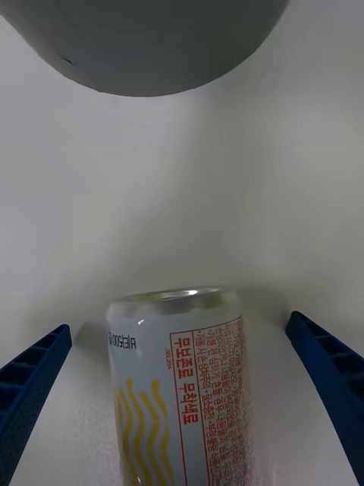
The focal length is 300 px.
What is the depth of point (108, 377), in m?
0.143
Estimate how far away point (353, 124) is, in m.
0.146
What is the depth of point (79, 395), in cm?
14.3
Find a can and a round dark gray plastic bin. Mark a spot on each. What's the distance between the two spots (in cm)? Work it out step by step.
Can: at (178, 387), depth ≈ 9.0 cm
Round dark gray plastic bin: at (145, 42), depth ≈ 11.6 cm
Gap across the image ≈ 12.4 cm
Depth gap = 11.6 - 9.0 = 2.6 cm
Straight-line distance = √(gap across the image² + depth gap²) = √(12.4² + 2.6²) = 12.7 cm
